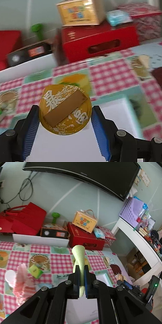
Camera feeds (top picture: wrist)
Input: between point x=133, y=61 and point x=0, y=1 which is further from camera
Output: point x=0, y=1
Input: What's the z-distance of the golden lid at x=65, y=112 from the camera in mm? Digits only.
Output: 109
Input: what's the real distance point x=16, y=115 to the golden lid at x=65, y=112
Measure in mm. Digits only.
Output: 300
